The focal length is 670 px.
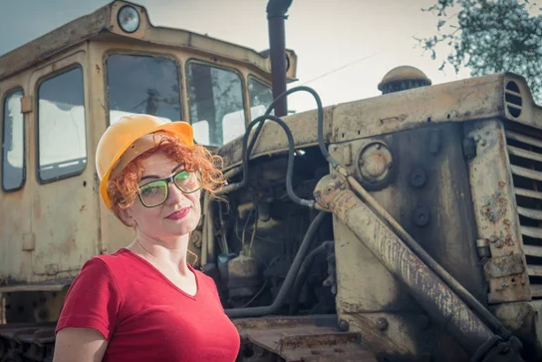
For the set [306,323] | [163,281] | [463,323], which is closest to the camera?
[163,281]

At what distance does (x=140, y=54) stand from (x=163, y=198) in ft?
11.3

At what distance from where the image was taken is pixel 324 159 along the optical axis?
3810mm

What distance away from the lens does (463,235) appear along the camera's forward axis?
10.1ft

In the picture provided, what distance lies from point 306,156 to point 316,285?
29.5 inches

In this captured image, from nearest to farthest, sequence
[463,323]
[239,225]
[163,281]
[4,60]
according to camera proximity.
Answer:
[163,281]
[463,323]
[239,225]
[4,60]

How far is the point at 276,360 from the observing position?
3020 millimetres

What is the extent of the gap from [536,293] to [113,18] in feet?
10.4

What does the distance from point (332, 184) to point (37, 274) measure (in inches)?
104

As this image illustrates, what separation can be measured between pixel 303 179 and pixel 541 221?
133 cm

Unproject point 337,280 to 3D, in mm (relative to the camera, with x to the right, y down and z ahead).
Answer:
(339, 510, 3405)

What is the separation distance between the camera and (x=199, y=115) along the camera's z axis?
5.07m

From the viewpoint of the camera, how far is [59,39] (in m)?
4.84

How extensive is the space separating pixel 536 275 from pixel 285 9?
111 inches

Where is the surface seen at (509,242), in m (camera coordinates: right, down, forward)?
(1.06, 0.28, 2.96)

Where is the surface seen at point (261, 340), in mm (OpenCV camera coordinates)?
(-43, 730, 3050)

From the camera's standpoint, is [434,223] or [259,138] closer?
[434,223]

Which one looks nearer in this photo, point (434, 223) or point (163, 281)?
point (163, 281)

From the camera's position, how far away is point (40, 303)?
503cm

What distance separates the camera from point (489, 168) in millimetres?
3055

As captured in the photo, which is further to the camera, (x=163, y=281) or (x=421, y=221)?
(x=421, y=221)

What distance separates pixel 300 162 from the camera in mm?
3917

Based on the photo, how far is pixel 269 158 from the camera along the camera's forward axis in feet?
13.0
